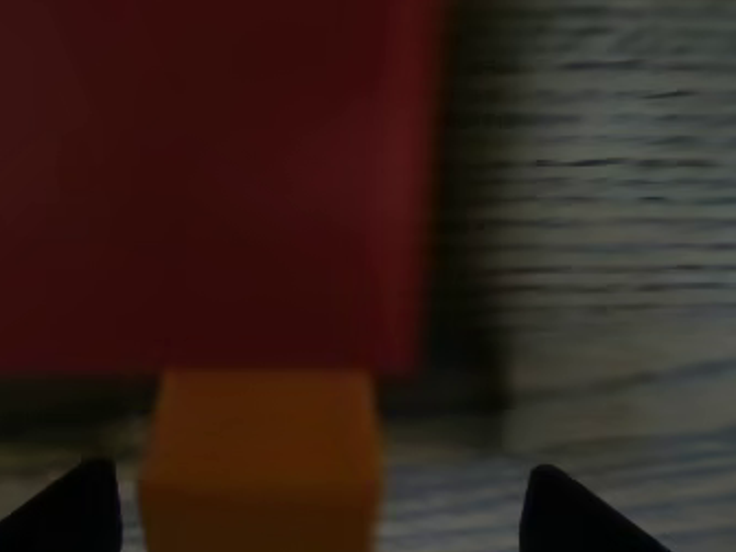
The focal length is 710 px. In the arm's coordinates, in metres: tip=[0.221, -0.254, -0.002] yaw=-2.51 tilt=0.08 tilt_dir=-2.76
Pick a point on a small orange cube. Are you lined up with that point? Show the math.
Small orange cube: at (261, 491)
Where the gripper would land: (312, 507)
Error right in the image ≈ -0.006 m
Error up in the image ≈ 0.019 m
Image right, in the arm's axes = (cos(yaw), sin(yaw)) = (cos(-2.51), sin(-2.51)) = (-0.807, -0.590)
Image up, in the arm's axes = (-sin(yaw), cos(yaw)) = (0.590, -0.807)
Move = error right × image right + error up × image up = -0.006 × (-0.807, -0.590) + 0.019 × (0.590, -0.807) = (0.016, -0.012) m
Target = tip + move = (0.221, -0.254) + (0.016, -0.012) = (0.237, -0.266) m
Length of the move = √(0.016² + (-0.012)²) = 0.02000 m
Lined up (within 0.02 m)? 0.02000 ≥ 0.02, so no
